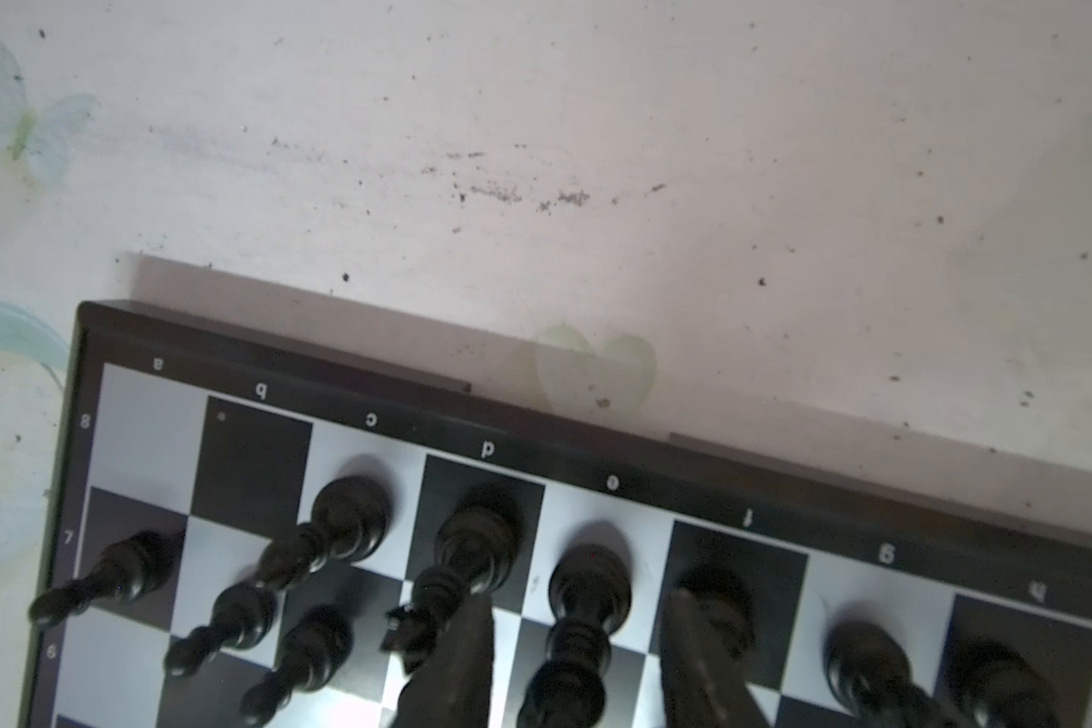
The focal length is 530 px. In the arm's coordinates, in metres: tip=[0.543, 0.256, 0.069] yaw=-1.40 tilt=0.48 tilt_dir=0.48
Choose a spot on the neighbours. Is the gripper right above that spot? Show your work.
Neighbours: pixel (475, 540)
Going straight down, the gripper lands at: (592, 547)
Error right in the image: about -0.027 m
Error up in the image: about 0.003 m
Image right, in the arm's axes = (cos(yaw), sin(yaw)) = (cos(-1.40), sin(-1.40)) = (0.170, -0.985)
Image up, in the arm's axes = (-sin(yaw), cos(yaw)) = (0.985, 0.170)
Move = error right * image right + error up * image up = -0.027 * (0.170, -0.985) + 0.003 * (0.985, 0.170) = (-0.002, 0.027) m
New position = tip + move = (0.543, 0.256) + (-0.002, 0.027) = (0.541, 0.283) m
Distance to move = sqrt((-0.002)^2 + 0.027^2) = 0.027 m
Lined up (within 0.02 m)? 0.027 >= 0.02, so no
